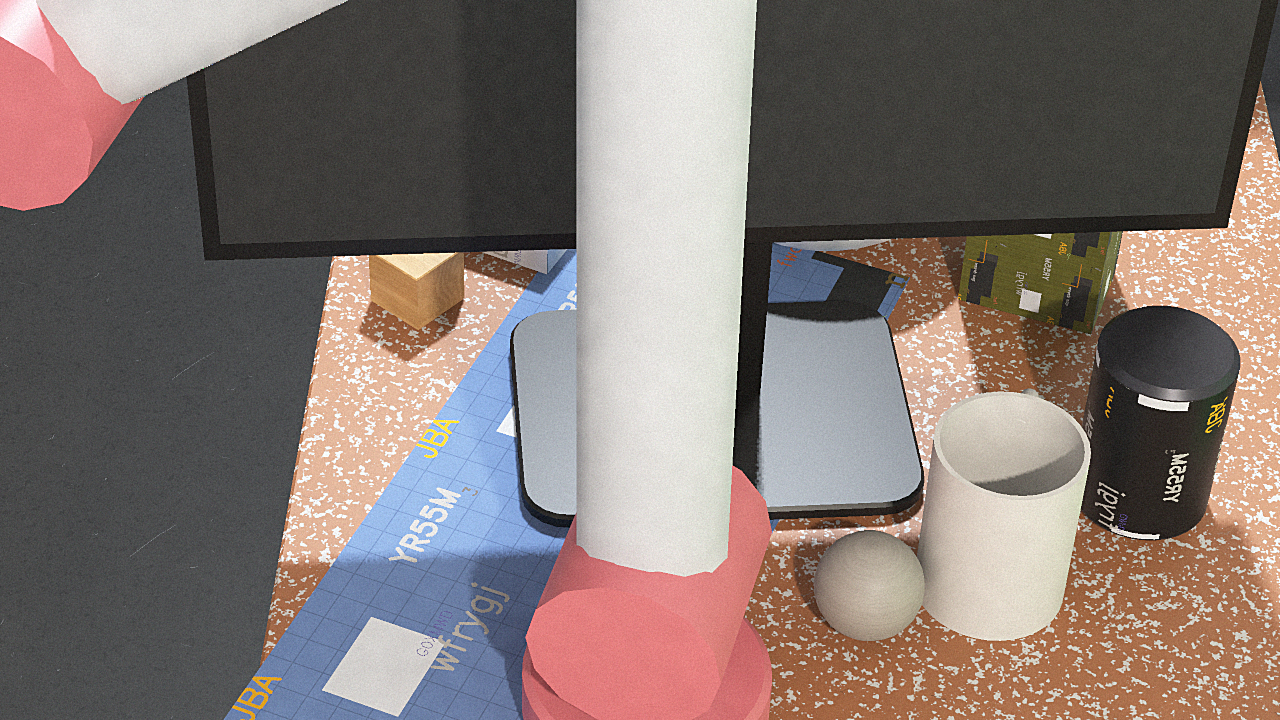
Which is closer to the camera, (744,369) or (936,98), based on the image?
(936,98)

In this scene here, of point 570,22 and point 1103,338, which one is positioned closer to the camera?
point 570,22

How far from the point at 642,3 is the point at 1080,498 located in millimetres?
446

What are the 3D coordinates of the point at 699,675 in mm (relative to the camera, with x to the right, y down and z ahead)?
(27, 146, 1270)

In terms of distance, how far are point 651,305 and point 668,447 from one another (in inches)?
3.27

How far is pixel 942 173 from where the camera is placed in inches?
56.30

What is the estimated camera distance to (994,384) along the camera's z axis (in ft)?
5.137

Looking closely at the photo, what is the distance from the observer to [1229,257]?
165.7 centimetres

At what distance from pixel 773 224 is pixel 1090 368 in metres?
0.244

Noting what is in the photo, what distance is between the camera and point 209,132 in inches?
54.02

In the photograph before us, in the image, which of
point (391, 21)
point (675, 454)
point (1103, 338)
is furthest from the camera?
point (1103, 338)

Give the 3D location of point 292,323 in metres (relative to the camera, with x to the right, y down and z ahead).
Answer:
(-0.370, -0.039, 2.927)

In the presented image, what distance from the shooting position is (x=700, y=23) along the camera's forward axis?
1057 mm

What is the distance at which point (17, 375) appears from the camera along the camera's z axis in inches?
112.36

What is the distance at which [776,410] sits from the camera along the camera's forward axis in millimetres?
1529

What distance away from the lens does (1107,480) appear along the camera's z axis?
1456 millimetres

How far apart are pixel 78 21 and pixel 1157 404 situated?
591 mm
